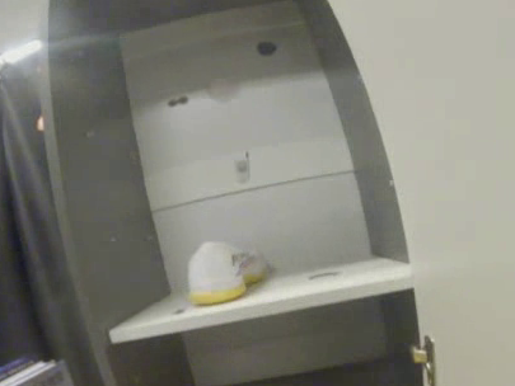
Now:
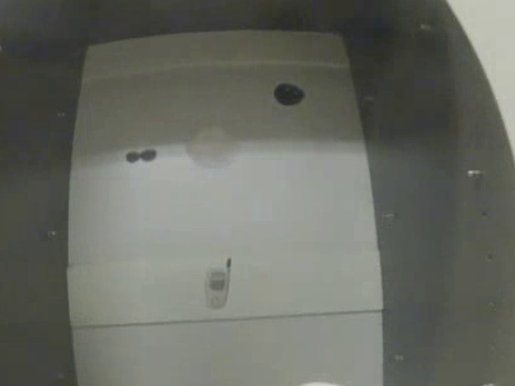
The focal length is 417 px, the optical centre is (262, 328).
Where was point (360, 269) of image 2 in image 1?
[333, 149]
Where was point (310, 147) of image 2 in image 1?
[287, 79]
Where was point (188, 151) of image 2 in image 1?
[208, 94]
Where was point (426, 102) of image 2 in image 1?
[339, 43]
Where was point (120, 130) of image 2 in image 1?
[158, 88]
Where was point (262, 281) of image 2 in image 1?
[271, 164]
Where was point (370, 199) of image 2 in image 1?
[333, 106]
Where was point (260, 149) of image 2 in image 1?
[254, 85]
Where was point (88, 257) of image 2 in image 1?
[157, 166]
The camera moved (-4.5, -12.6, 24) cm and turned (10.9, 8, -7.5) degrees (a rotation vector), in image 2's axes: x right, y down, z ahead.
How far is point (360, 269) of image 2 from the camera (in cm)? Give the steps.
In image 1: (333, 149)
Lens distortion: too large to triangulate
Depth by eye ≈ 43.6 cm
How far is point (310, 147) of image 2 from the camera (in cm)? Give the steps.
In image 1: (287, 79)
Lens distortion: too large to triangulate
Depth by eye ≈ 43.0 cm
